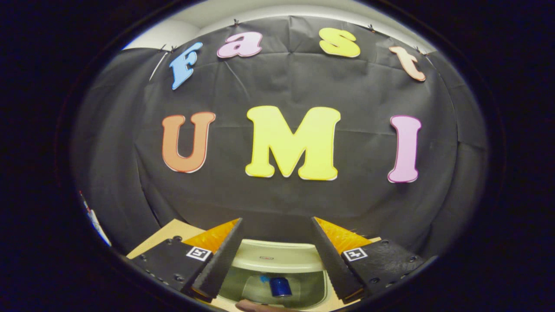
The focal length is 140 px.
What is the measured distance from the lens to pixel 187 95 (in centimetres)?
48.3

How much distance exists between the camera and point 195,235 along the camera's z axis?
1.652ft

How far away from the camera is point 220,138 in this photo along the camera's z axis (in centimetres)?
50.9

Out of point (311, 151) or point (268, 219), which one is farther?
point (268, 219)

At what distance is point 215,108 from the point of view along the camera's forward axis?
1.629 feet

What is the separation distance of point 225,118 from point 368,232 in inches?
33.69

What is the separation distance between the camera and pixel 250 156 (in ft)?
1.672

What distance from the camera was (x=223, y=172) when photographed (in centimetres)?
52.2

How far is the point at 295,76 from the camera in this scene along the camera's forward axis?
43.6 cm

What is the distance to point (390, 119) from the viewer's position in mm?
369

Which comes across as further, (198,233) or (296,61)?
(198,233)

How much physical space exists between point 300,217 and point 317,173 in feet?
0.706

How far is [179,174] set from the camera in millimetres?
519

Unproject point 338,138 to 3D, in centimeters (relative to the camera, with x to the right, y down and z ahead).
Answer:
(20.9, -8.8, 44.8)

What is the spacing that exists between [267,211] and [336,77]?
664 mm

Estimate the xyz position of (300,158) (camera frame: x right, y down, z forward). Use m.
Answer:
(0.076, -0.007, 0.486)

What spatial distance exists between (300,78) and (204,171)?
0.576 m

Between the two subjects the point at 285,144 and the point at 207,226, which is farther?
the point at 207,226

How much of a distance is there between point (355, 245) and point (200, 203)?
645mm

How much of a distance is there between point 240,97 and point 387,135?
59.1 cm

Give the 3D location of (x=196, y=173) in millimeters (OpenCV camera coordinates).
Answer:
(-357, 62, 521)
